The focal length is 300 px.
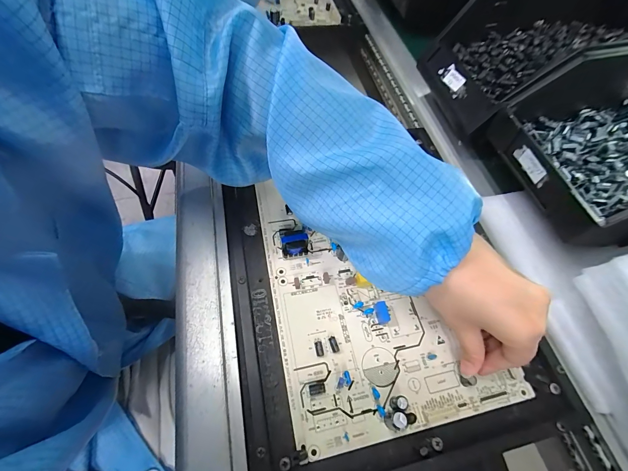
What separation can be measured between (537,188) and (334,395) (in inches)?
9.90

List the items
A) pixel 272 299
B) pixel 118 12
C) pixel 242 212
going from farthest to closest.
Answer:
pixel 242 212, pixel 272 299, pixel 118 12

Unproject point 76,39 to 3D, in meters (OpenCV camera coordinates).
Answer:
(-0.129, -0.107, 0.161)

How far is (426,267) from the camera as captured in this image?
18.0 cm

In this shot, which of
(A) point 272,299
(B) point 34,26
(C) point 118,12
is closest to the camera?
(B) point 34,26

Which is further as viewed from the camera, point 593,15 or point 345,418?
point 593,15

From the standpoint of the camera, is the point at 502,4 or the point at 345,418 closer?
the point at 345,418

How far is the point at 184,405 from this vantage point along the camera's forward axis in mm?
214

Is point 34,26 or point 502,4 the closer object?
point 34,26

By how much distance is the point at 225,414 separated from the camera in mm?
217

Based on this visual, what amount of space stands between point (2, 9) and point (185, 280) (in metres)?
0.19

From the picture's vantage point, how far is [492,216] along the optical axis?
0.998 feet

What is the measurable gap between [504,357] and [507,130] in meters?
0.21

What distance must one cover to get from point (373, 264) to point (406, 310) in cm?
9.1

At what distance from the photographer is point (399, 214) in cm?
18.1

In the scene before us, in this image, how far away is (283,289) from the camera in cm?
27.4

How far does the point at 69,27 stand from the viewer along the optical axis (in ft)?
0.52

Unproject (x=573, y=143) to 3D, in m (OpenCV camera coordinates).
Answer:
(0.262, -0.093, 0.299)

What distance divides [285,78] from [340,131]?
0.161 ft

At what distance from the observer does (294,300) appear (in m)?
0.27

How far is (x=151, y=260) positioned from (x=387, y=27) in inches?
20.64

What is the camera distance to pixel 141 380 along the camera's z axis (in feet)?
1.18

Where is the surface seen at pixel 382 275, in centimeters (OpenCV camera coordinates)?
(4.7, 2.7, 20.6)
